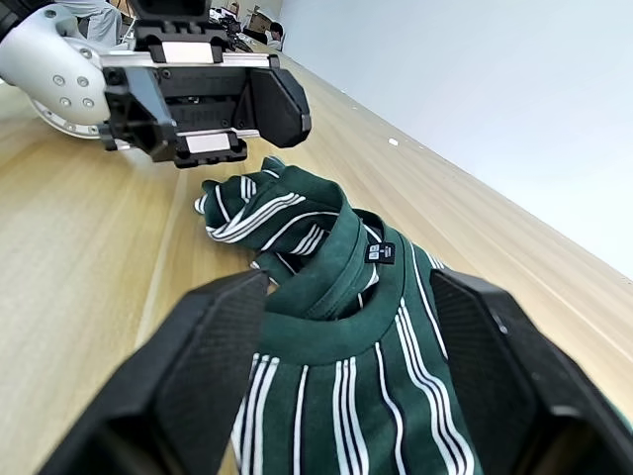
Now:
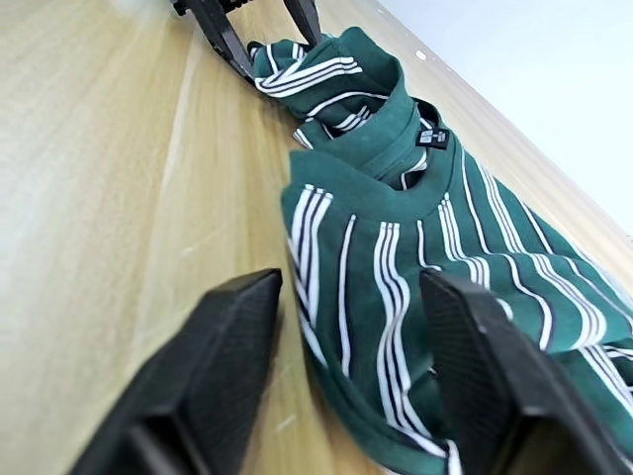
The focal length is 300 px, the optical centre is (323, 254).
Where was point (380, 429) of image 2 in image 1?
out of view
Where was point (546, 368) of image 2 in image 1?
on the gripper
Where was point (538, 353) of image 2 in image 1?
on the gripper
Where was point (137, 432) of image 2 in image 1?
on the gripper
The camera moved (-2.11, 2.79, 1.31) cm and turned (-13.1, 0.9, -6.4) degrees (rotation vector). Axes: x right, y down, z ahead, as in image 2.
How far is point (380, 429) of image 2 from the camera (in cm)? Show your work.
In image 1: out of view, so can't triangulate
Depth by eye ≈ 8.9 cm
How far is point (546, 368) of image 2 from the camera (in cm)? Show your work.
In image 1: it moves with the camera, so can't triangulate
Depth by eye ≈ 5.6 cm
